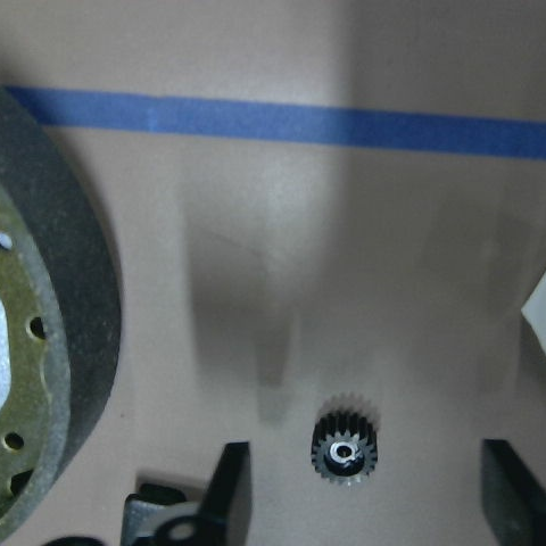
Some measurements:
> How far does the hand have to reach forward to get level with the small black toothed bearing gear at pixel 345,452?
0.013 meters
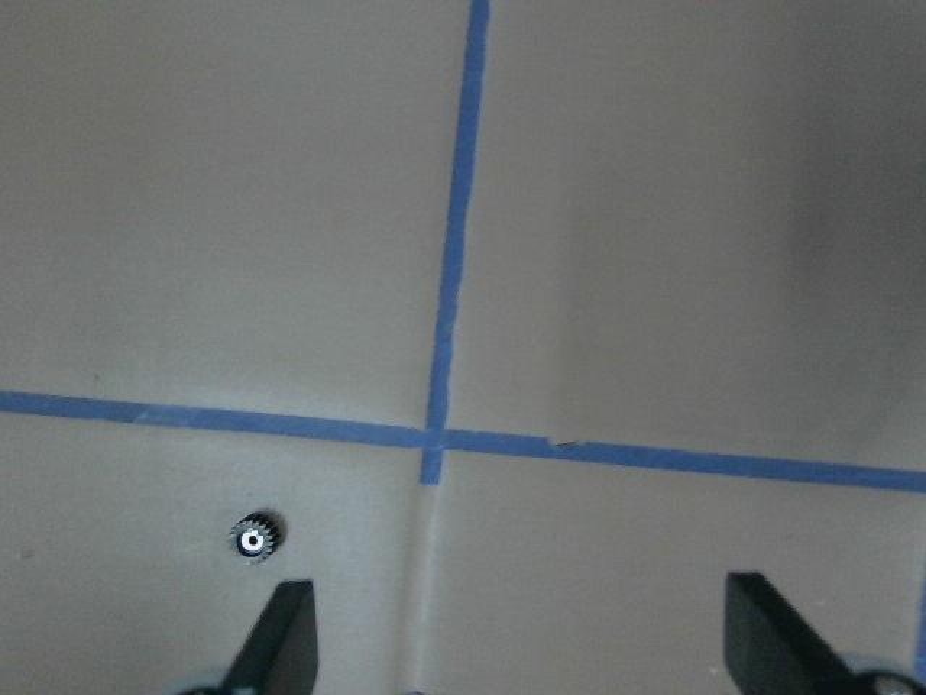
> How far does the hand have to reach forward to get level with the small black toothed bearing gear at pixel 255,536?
0.157 meters
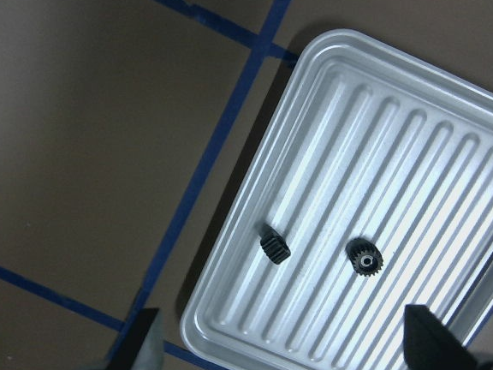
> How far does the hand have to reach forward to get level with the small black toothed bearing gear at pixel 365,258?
0.126 meters
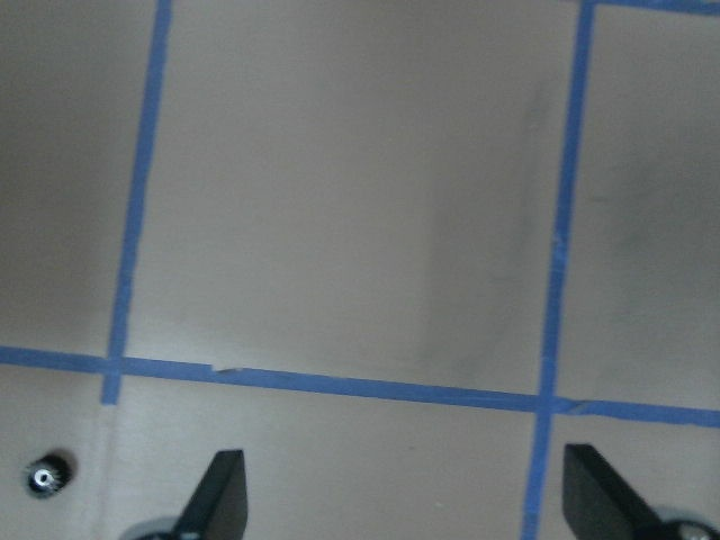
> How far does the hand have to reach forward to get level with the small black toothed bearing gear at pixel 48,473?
0.123 meters
